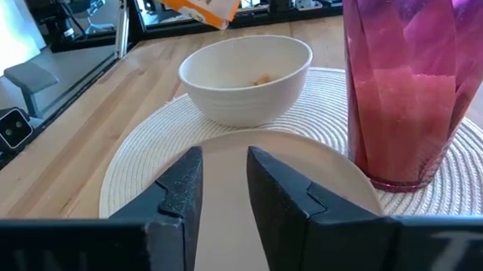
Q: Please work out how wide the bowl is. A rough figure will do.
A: 0.12 m
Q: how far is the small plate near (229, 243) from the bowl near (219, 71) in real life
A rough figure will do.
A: 0.23 m
